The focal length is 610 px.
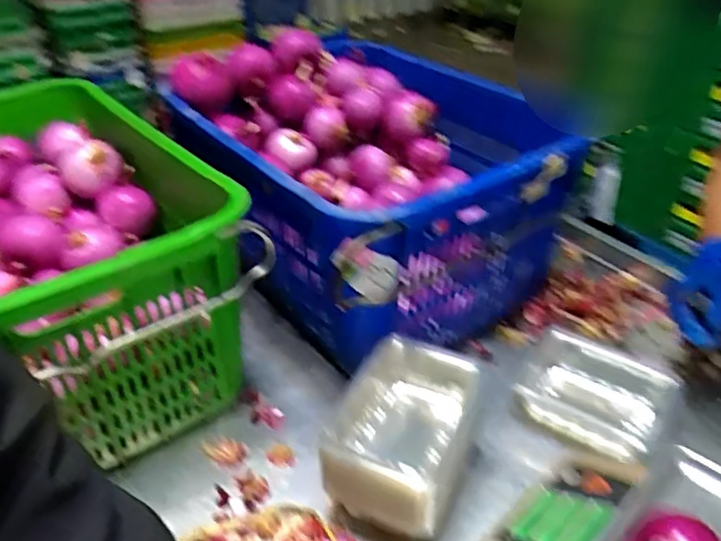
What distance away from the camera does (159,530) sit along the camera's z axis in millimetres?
402

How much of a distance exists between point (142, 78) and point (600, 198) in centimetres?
224.9

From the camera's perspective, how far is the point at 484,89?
853 mm

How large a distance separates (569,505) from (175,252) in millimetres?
464

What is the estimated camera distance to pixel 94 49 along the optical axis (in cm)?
252.2

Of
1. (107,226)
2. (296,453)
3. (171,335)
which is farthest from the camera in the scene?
(107,226)

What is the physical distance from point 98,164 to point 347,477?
1.727ft

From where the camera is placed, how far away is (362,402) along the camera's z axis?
687 mm

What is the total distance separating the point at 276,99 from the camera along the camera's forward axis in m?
0.969

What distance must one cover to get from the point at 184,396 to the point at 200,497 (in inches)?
4.56

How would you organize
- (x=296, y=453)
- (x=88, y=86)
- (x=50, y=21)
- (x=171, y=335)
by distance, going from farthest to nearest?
(x=50, y=21) > (x=88, y=86) > (x=296, y=453) > (x=171, y=335)

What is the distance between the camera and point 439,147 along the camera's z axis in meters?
0.971

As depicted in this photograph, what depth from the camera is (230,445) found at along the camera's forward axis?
0.722 meters

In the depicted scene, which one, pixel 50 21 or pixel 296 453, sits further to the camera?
pixel 50 21

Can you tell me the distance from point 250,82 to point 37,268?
1.345 ft

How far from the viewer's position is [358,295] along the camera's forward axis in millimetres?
690

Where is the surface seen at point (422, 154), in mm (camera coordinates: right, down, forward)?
(100, -186, 972)

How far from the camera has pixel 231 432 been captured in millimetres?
745

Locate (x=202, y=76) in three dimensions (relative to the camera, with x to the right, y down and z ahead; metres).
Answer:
(-0.234, -0.286, 0.894)

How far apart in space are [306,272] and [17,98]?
2.016ft

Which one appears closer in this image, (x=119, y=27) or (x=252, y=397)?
(x=252, y=397)

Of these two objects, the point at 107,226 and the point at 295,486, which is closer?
the point at 295,486

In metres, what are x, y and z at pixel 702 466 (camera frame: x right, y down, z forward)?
(0.318, 0.183, 0.563)
